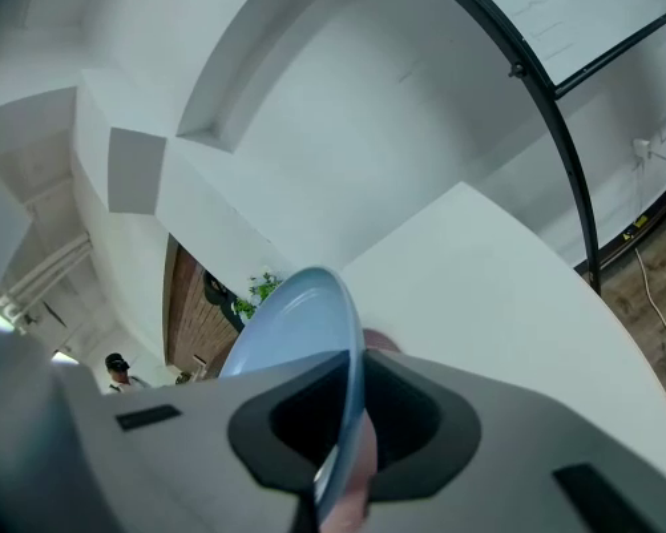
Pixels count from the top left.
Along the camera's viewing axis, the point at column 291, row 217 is 75.5 cm out.
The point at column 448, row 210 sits 33.2 cm from the camera.
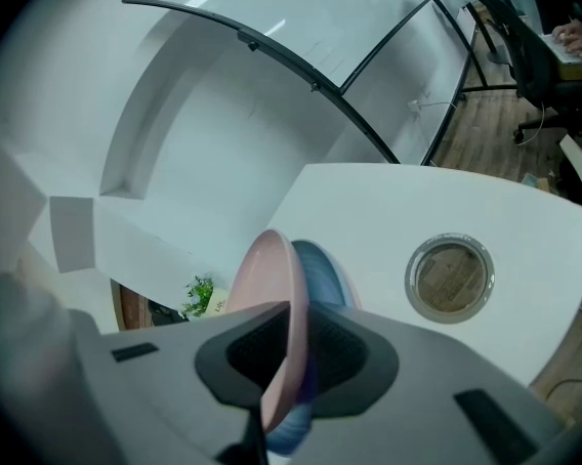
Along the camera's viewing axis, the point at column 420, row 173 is 13.1 cm out.
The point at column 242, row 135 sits 58.8 cm from the camera.
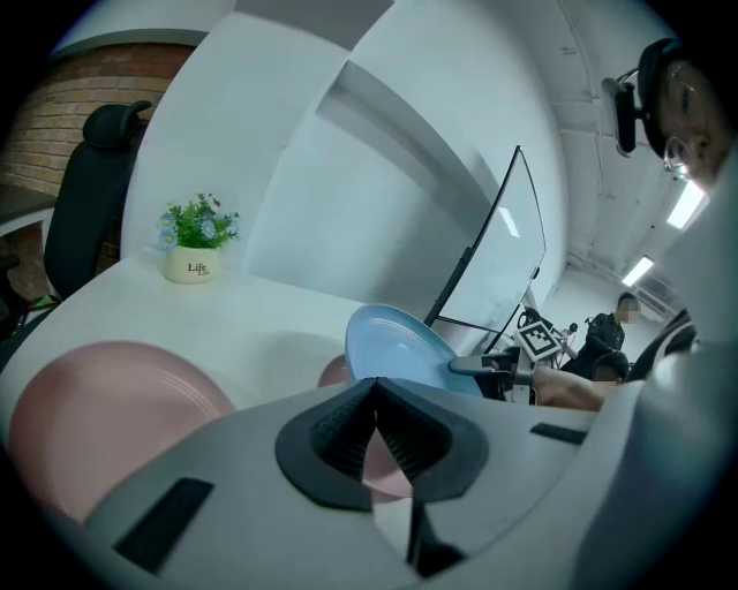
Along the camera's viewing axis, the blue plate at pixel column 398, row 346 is 26.6 cm out.
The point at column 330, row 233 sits 67.1 cm from the camera.
